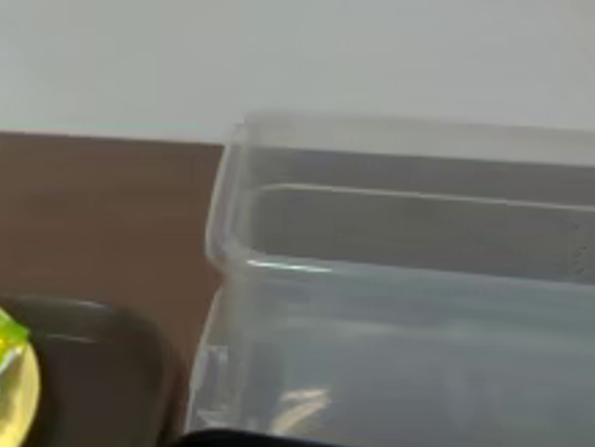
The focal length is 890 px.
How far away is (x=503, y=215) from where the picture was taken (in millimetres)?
400

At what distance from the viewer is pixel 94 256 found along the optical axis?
47.0 cm

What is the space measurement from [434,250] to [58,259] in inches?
7.70

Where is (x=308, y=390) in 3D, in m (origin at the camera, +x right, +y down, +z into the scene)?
(0.003, 0.067, 0.358)

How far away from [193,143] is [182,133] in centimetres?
1.1

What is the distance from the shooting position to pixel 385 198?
0.395 metres

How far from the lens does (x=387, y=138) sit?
394 mm

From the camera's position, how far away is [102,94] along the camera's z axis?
23.96 inches

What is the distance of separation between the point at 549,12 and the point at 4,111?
366mm

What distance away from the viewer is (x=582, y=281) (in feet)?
1.353

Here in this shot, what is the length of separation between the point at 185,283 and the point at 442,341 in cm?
13.9

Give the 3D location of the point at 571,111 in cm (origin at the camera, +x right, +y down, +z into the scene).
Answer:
(17.6, -7.3, 62.6)

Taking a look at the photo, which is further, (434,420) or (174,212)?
(174,212)

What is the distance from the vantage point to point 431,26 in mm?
596

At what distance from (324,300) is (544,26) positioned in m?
0.319

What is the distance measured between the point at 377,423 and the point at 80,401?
4.77 inches

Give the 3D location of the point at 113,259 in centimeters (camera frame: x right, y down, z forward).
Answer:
(-9.9, 1.9, 46.9)

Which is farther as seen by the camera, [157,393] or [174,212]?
[174,212]

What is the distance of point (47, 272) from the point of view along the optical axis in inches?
17.74

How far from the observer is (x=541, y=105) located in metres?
0.623
